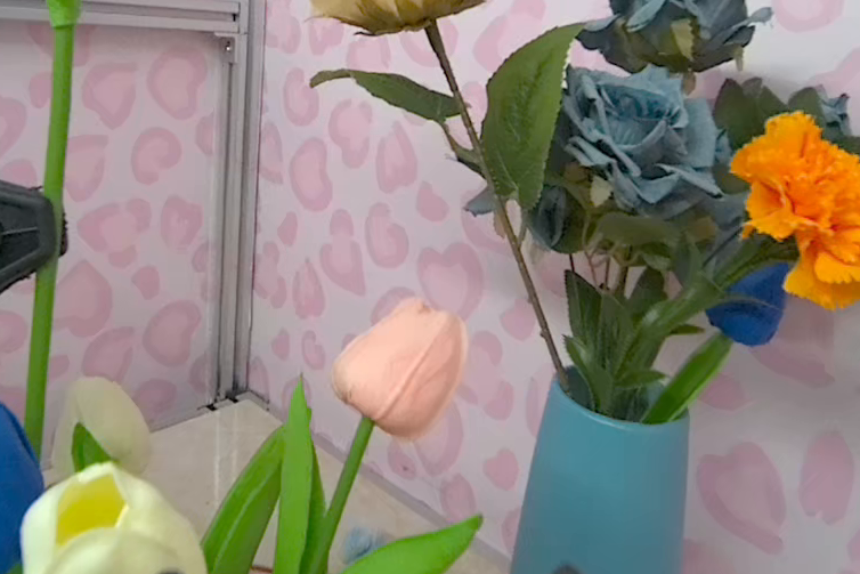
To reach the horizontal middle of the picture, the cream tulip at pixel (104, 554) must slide right.
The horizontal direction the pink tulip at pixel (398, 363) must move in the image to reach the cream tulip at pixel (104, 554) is left.
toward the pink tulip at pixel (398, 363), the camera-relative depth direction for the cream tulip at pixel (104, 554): farther
